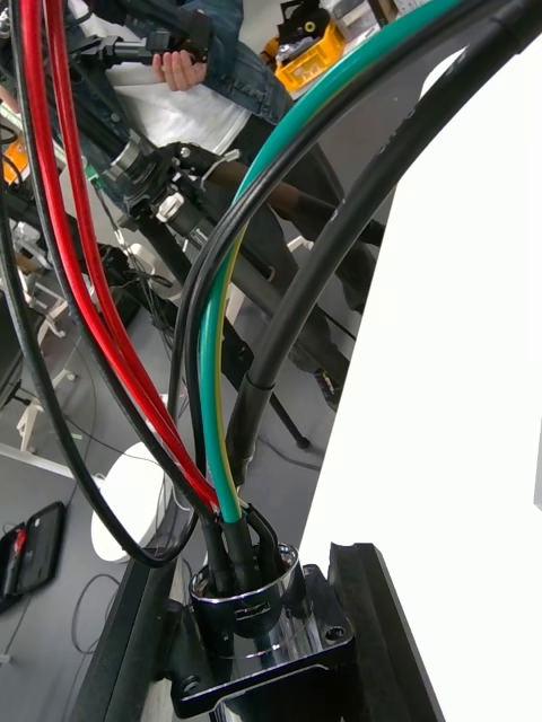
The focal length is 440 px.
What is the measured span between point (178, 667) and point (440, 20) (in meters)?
0.121

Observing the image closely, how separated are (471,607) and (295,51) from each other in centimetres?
308.5

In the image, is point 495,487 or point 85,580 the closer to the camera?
point 495,487

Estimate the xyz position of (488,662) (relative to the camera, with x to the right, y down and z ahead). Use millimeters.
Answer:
(168, 231, 333)

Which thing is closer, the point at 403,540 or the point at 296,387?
the point at 403,540

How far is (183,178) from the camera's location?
675 mm

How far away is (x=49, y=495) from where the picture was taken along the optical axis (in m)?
2.892

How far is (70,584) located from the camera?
7.345 ft

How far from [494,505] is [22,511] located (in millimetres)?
3417

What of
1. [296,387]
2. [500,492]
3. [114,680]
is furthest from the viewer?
[296,387]

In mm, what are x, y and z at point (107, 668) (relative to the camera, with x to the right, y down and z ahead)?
(-26, 52, 73)

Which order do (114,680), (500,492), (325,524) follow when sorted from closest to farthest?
(114,680) < (500,492) < (325,524)

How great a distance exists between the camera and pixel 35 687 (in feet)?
6.675

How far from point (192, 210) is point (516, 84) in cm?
49.2

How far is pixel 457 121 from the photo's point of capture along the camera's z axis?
66.1 cm

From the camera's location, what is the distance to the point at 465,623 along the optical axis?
0.355m

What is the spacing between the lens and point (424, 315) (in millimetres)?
532

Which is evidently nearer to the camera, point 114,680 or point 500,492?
point 114,680

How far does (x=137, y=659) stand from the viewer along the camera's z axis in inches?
2.96

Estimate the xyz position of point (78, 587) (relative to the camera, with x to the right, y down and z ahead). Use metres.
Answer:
(-0.938, 1.137, 2.183)

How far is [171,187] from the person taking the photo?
67.1 centimetres

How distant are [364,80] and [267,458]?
1.759m

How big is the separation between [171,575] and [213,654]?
18mm
